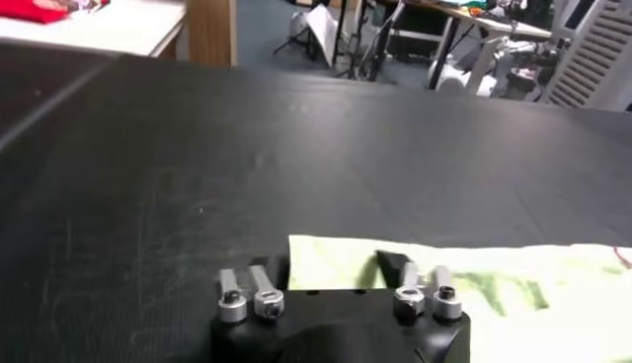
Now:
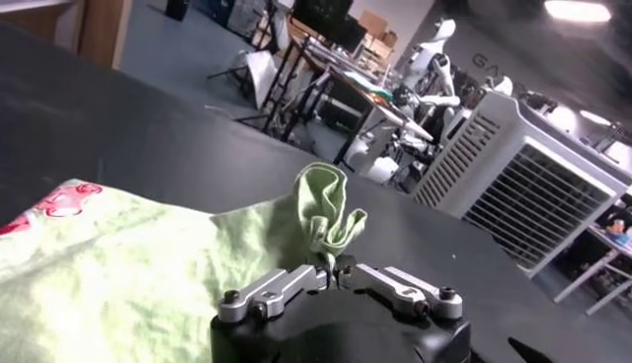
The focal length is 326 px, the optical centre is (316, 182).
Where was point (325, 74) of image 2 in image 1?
[399, 5]
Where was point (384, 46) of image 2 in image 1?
out of view
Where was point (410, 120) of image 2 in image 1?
[516, 23]
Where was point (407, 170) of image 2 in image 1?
[505, 81]
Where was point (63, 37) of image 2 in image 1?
[182, 59]
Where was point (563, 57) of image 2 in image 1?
out of view
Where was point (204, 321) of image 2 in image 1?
[541, 281]
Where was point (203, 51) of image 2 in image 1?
[260, 28]
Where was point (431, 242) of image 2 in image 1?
out of view
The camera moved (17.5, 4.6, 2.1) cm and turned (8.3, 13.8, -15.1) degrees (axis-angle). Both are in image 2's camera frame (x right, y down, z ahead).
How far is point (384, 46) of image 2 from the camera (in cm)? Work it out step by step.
In image 1: out of view, so can't triangulate
Estimated depth ≈ 676.4 cm
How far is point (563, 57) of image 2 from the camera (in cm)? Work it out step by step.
In image 1: out of view, so can't triangulate
Estimated depth ≈ 598.8 cm
